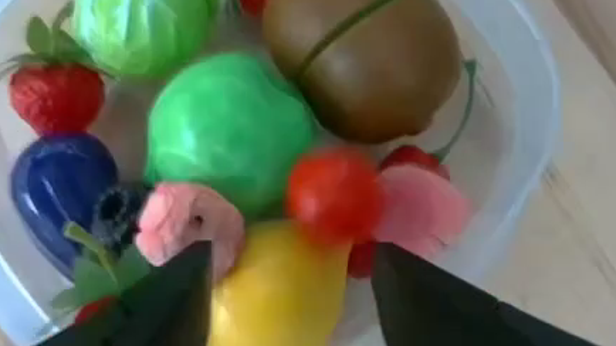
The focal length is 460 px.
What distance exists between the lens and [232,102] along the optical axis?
0.130 metres

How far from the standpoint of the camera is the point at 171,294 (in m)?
0.073

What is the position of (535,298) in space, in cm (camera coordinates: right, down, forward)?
(7.9, 4.4, 16.7)

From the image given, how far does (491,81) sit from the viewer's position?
18.0cm

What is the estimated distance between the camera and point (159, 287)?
0.248 ft

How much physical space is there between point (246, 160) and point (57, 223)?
2.39 inches

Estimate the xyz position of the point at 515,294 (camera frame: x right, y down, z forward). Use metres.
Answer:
(0.072, 0.042, 0.166)

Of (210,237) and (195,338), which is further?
(210,237)

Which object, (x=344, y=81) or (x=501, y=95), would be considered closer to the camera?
(x=344, y=81)

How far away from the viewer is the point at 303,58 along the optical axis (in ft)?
0.453

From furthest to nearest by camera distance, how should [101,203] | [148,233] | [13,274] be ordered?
[13,274] > [101,203] > [148,233]

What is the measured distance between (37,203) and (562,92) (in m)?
0.186

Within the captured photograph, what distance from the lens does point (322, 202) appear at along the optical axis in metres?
0.109

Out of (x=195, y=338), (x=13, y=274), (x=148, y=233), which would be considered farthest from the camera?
(x=13, y=274)

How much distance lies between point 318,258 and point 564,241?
0.326ft

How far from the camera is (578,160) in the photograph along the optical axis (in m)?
0.176

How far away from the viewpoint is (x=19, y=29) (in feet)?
0.588

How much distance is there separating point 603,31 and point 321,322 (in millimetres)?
154

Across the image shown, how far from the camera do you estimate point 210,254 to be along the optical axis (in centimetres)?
9.5

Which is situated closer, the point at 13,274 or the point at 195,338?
the point at 195,338

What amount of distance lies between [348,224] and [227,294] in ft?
0.121

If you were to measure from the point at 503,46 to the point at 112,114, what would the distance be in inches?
5.98

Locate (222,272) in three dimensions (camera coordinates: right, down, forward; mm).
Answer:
(-23, 26, 118)
